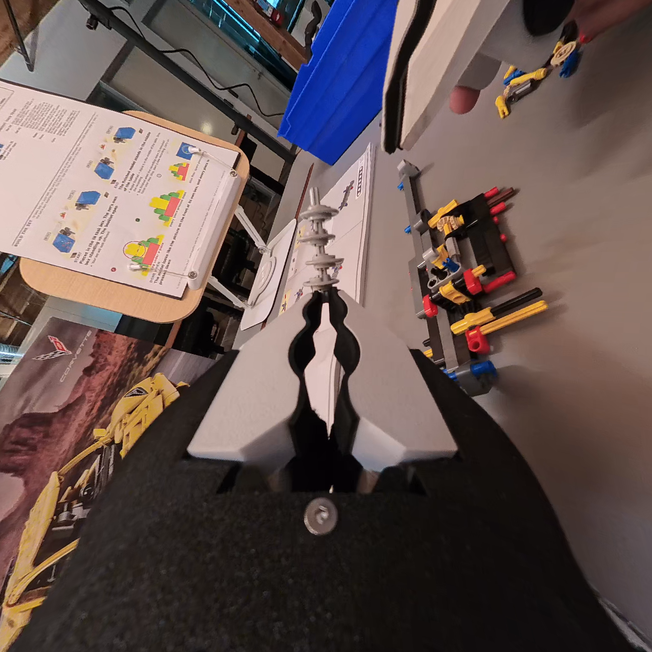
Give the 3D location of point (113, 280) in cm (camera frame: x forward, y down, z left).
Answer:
(39.3, -6.6, 30.6)

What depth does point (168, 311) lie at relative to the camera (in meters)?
0.40

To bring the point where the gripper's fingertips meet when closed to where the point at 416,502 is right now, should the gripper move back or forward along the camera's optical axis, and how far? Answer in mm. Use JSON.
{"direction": "back", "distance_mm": 101}

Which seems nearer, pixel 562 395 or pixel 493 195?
pixel 562 395

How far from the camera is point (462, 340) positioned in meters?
0.16

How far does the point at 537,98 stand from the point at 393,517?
26.4 cm

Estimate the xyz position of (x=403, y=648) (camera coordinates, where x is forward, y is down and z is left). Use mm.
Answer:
(37, 43, -10)

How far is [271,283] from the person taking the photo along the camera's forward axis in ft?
1.72

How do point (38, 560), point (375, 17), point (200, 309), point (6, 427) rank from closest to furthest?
point (38, 560), point (6, 427), point (375, 17), point (200, 309)

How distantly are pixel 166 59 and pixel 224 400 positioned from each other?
0.88 meters

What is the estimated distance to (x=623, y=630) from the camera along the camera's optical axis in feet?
0.27

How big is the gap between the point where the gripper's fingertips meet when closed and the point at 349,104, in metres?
0.38

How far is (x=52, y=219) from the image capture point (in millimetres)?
396

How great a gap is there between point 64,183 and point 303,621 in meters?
0.60

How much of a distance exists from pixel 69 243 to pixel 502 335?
0.54 meters

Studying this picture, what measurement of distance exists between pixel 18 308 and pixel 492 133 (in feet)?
18.59

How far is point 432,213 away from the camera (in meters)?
0.23

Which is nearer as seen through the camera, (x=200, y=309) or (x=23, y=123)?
(x=23, y=123)

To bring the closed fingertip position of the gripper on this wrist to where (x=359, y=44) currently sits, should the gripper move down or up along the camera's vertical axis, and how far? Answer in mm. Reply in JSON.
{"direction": "up", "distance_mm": 321}

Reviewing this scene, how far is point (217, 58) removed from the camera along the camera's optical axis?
14.280 feet

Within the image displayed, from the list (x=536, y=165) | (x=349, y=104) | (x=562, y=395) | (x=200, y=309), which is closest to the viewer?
(x=562, y=395)

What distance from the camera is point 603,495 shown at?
10.0 cm

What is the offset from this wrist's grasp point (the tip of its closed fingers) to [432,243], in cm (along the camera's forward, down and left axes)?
(5.2, -4.7, -7.9)

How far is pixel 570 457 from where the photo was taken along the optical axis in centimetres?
11.1

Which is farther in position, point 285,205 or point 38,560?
point 285,205

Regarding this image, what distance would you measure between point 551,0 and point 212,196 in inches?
17.75

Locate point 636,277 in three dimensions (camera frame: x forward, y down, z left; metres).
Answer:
(0.113, -0.020, -0.129)
